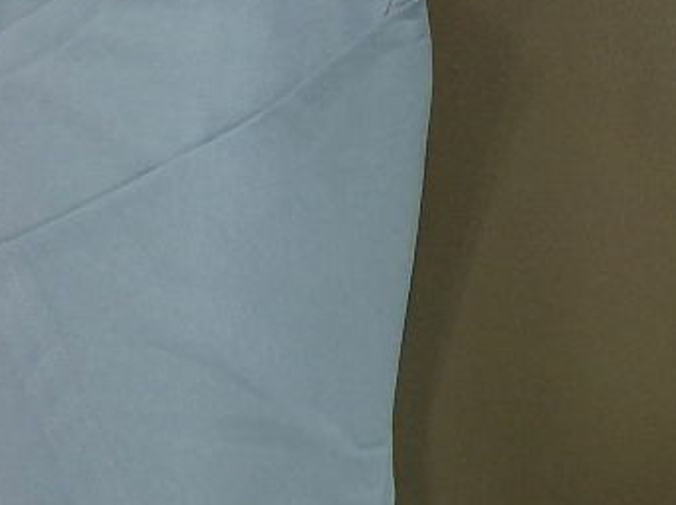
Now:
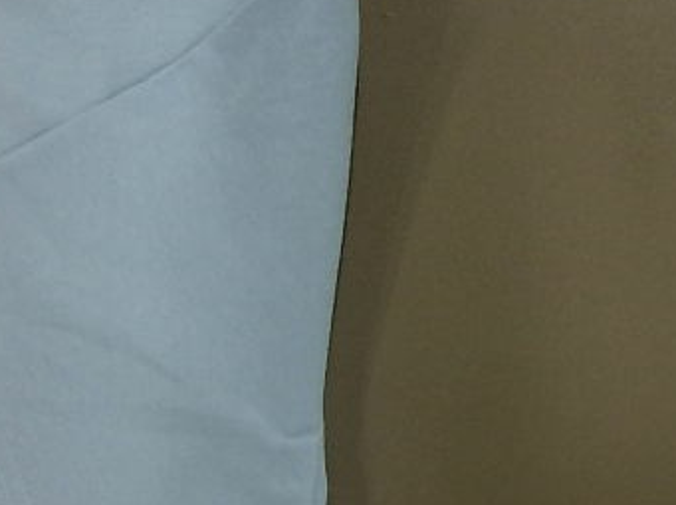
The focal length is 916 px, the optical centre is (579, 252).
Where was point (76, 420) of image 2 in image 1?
[171, 430]
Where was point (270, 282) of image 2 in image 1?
[347, 308]
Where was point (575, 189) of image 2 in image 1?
[624, 227]
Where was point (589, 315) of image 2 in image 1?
[635, 343]
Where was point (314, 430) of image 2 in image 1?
[384, 443]
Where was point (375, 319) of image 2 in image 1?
[441, 343]
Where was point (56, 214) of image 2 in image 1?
[157, 245]
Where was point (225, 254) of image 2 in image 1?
[307, 282]
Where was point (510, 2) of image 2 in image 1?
[566, 59]
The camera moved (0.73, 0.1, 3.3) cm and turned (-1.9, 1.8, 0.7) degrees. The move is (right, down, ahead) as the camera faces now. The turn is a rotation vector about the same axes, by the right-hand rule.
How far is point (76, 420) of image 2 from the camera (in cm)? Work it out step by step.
Match in image 1: (171, 430)
Lens distortion: small
Corrected for the turn = (171, 430) rotated by (1.9, -1.8, -0.7) degrees = (141, 406)
Shift in x = 141 - 76 = 65 px
Pixels from centre = 141 - 579 = -438 px
Depth = (focal length * move right - pixels from centre * move ahead) / shift = (916 * 0.73 - (-438) * 3.3) / 65 = (668.68 - (-1445.4)) / 65 = 2114.08 / 65 = 32.5 cm
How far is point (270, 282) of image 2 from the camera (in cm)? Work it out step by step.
Match in image 1: (347, 308)
Lens distortion: small
Corrected for the turn = (347, 308) rotated by (1.9, -1.8, -0.7) degrees = (317, 281)
Shift in x = 317 - 270 = 47 px
Pixels from centre = 317 - 579 = -262 px
Depth = (focal length * move right - pixels from centre * move ahead) / shift = (916 * 0.73 - (-262) * 3.3) / 47 = (668.68 - (-864.6)) / 47 = 1533.28 / 47 = 32.6 cm
